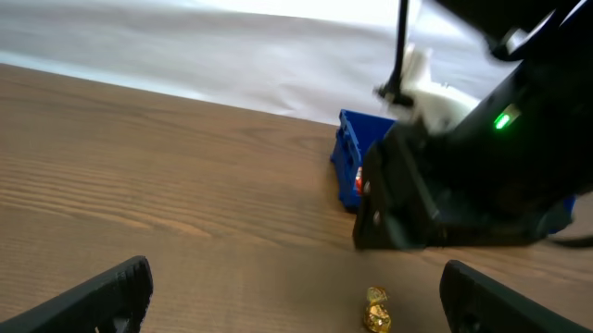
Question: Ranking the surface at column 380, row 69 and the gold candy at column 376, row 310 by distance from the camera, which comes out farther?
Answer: surface at column 380, row 69

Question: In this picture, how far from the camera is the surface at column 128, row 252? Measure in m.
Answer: 0.279

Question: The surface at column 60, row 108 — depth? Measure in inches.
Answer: 18.6

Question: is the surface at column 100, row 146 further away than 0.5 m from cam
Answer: No.

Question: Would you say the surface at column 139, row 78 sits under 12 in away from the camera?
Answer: No.

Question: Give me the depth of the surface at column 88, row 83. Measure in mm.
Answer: 566

